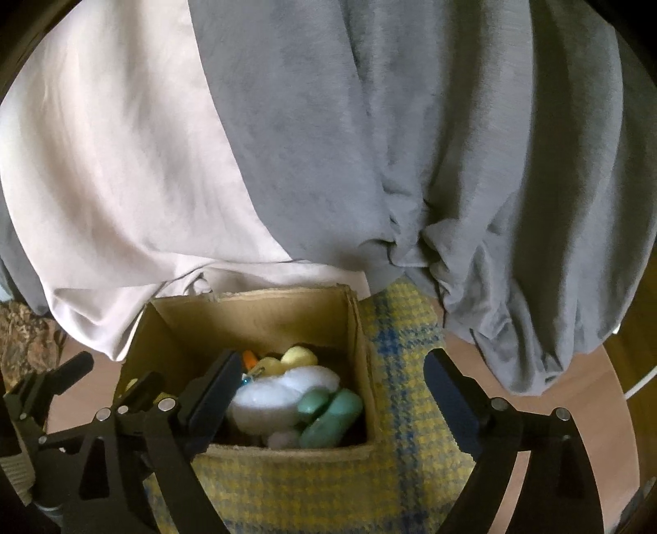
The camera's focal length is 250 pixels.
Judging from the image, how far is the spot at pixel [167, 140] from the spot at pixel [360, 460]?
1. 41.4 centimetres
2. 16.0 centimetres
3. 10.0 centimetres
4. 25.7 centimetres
1
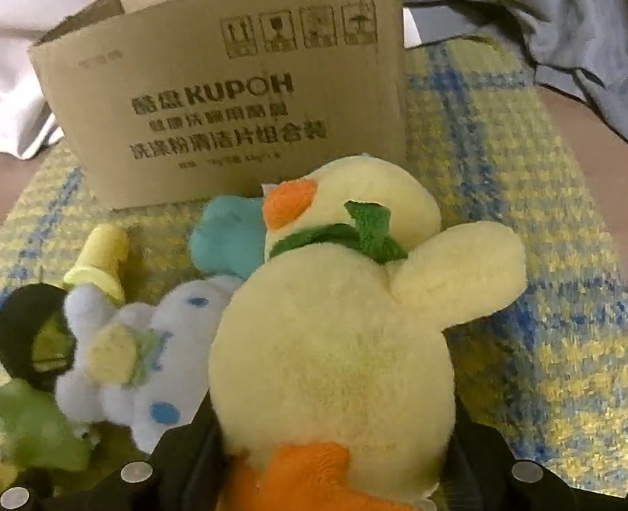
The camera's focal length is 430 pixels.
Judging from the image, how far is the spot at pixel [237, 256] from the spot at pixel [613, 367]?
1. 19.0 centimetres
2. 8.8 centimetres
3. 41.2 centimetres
1
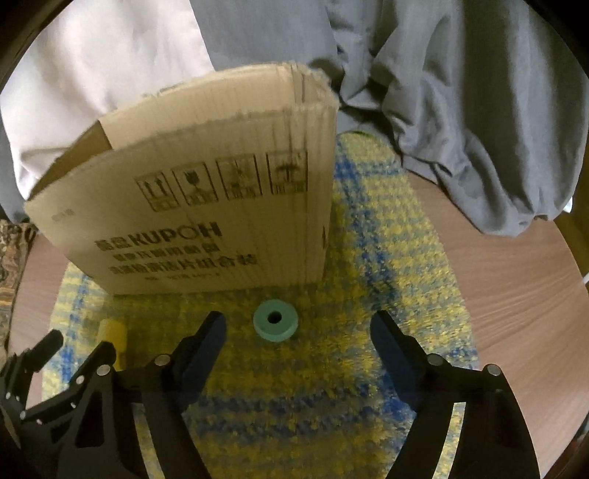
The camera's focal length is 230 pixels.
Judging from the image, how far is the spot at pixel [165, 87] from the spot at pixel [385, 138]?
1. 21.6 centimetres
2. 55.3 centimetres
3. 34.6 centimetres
3
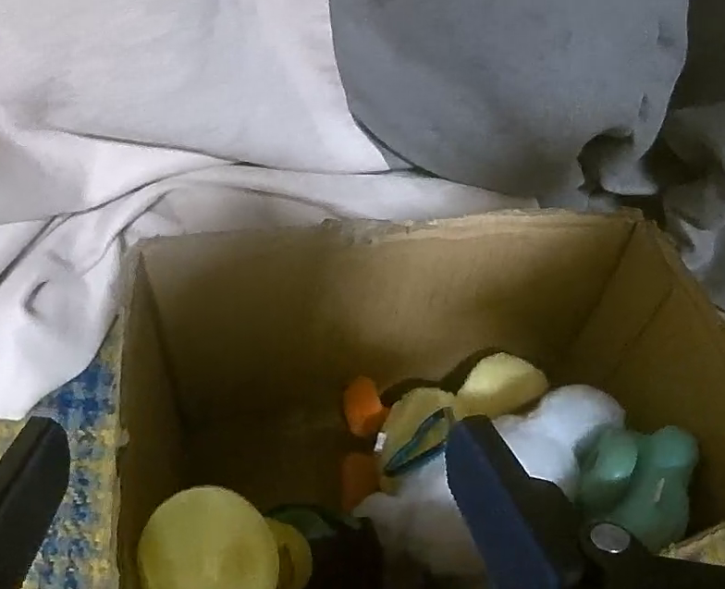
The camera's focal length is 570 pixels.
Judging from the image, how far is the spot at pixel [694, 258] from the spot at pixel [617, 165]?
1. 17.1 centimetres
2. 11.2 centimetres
2
